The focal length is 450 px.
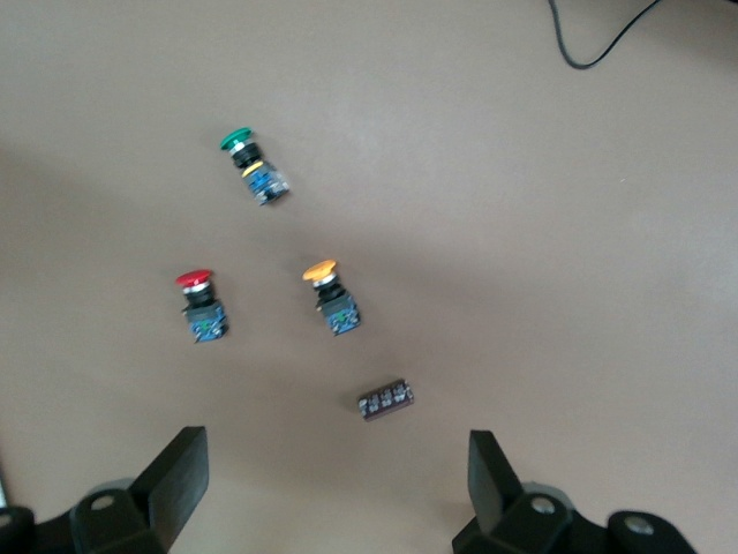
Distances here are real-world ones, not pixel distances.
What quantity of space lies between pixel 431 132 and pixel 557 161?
0.462 feet

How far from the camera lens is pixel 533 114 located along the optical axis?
1.558ft

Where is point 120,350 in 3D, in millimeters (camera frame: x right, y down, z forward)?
(-306, 87, 540)

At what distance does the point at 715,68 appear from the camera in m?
0.46

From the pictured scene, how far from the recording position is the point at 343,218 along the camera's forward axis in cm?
50.2

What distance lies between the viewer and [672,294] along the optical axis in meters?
0.51

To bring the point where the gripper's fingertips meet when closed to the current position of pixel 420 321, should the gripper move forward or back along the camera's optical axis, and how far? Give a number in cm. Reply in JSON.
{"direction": "forward", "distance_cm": 36.1}

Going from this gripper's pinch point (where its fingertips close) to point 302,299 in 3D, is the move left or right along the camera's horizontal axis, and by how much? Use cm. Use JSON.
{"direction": "left", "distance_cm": 7.0}

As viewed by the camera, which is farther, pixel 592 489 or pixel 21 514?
pixel 592 489

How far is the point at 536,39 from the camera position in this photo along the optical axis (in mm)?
460

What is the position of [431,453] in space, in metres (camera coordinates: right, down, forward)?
(0.075, 0.219, 0.560)

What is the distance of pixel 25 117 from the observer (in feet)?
1.59

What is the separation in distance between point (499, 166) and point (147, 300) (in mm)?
434

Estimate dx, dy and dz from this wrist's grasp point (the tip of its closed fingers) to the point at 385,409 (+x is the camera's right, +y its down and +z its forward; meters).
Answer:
(0.027, 0.093, 0.360)

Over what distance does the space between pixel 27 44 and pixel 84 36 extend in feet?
0.20

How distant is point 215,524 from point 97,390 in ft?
0.76

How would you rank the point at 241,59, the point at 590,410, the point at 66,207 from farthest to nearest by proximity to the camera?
the point at 590,410, the point at 66,207, the point at 241,59

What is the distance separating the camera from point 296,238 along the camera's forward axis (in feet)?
1.66

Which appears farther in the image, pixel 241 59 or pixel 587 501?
pixel 587 501

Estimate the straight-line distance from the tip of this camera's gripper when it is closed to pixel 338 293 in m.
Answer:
0.34

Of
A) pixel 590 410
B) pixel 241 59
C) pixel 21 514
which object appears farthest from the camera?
pixel 590 410

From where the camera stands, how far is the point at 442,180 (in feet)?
1.61

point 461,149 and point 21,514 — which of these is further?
point 461,149

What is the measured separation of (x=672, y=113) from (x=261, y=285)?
0.49m

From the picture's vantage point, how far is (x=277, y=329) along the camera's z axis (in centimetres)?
53.0

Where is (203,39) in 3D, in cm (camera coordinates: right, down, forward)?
(-17.7, -25.2, 46.6)

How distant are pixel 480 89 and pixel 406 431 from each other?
15.94 inches
